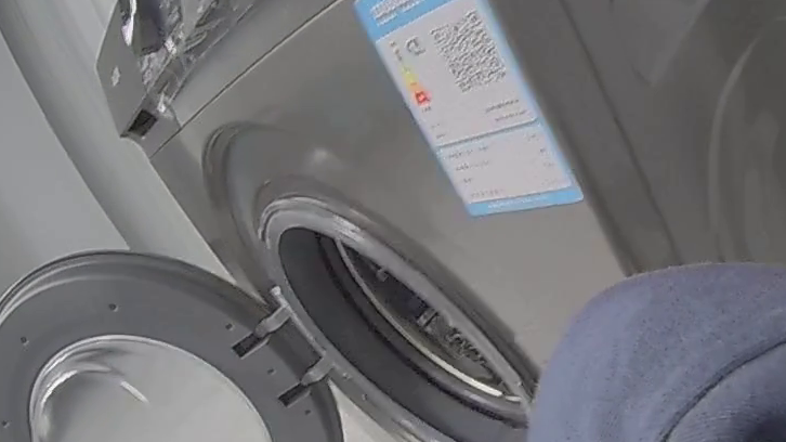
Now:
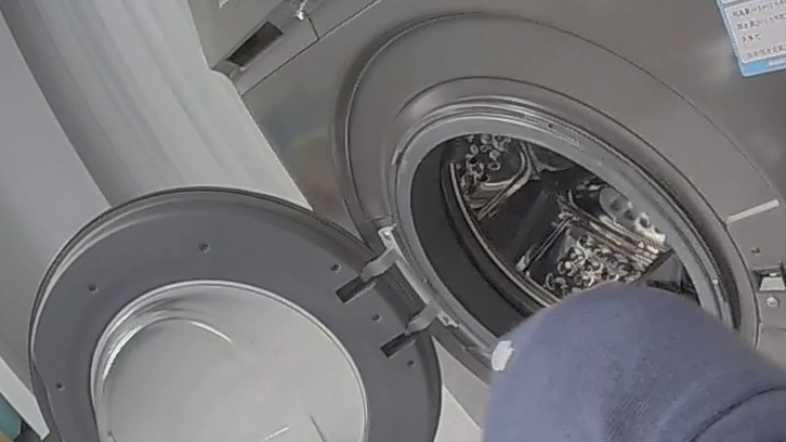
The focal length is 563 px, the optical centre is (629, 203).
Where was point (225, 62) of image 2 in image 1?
[128, 132]
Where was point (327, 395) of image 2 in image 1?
[233, 440]
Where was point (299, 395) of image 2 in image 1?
[207, 440]
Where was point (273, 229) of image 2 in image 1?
[172, 291]
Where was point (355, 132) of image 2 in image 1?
[232, 206]
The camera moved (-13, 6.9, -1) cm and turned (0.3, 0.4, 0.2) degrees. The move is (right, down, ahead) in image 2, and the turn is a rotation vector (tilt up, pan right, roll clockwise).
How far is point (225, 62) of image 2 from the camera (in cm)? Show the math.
In image 1: (128, 132)
Lens distortion: too large to triangulate
Estimated depth ≈ 46.7 cm
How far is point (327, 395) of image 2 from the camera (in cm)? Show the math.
In image 1: (233, 440)
Lens distortion: too large to triangulate
Estimated depth ≈ 52.4 cm
